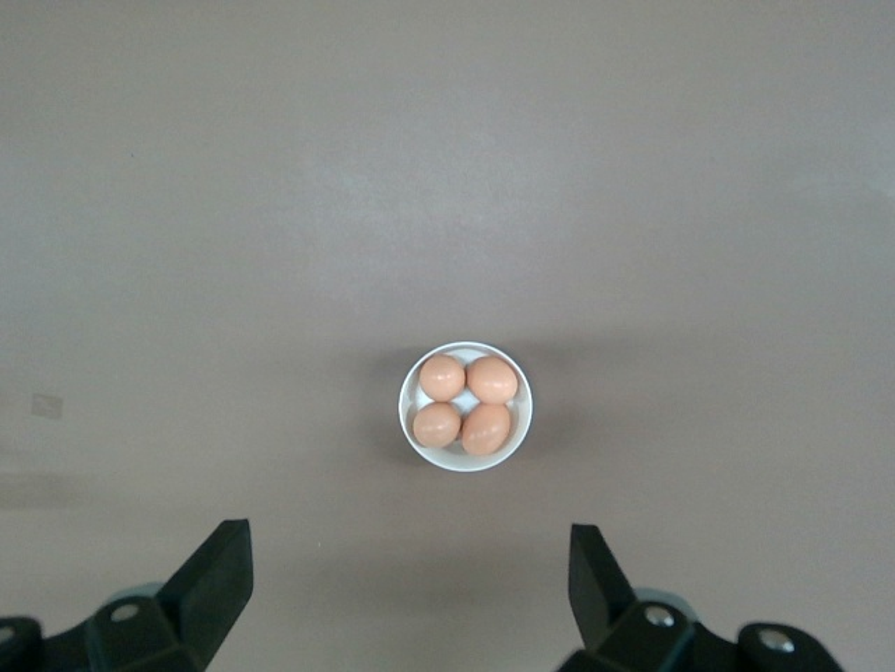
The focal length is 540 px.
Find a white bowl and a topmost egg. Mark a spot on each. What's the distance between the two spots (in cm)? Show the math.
White bowl: pixel (452, 458), depth: about 50.5 cm
Topmost egg: pixel (442, 377), depth: about 47.8 cm
Difference across the image: about 7.8 cm
Depth difference = 50.5 - 47.8 = 2.7 cm
Total distance = sqrt(difference across the image^2 + depth difference^2) = sqrt(7.8^2 + 2.7^2) = 8.3 cm
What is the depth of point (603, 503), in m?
0.546
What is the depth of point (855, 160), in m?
0.502
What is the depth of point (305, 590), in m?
0.559
